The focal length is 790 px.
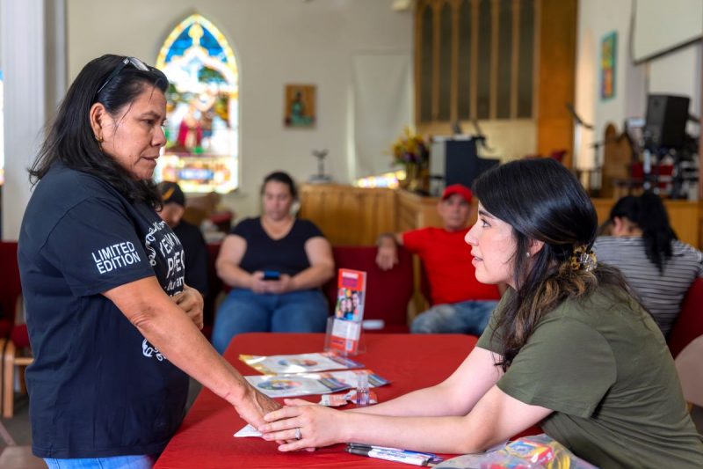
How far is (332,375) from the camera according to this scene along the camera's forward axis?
2137 mm

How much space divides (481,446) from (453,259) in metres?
2.68

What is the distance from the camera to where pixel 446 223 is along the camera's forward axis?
433cm

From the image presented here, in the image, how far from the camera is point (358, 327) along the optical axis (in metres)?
2.42

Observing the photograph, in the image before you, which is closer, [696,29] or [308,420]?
[308,420]

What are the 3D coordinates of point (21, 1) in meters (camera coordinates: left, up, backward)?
(1.87, 1.32, -4.48)

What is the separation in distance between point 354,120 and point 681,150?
6.43m

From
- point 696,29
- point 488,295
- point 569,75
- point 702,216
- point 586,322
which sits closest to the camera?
point 586,322

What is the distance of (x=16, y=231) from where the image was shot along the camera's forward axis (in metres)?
4.63

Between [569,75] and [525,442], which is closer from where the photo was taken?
[525,442]

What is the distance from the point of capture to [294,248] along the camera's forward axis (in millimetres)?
4309

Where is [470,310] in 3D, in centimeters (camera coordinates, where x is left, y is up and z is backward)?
(-61, -38, -401)

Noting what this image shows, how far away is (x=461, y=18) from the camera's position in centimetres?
1106

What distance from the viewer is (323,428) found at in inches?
62.2

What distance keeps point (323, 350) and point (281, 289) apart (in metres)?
1.56

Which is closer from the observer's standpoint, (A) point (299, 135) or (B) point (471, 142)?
(B) point (471, 142)

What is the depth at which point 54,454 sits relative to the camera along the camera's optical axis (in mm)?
1573

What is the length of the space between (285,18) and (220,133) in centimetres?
196

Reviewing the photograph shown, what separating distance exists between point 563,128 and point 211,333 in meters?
7.26

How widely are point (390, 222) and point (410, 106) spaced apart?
2770mm

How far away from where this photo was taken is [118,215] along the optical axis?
1.55 metres

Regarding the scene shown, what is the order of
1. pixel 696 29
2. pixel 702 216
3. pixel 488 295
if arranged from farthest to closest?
pixel 696 29
pixel 702 216
pixel 488 295

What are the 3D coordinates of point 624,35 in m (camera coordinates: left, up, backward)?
(-2.85, 2.08, -8.24)
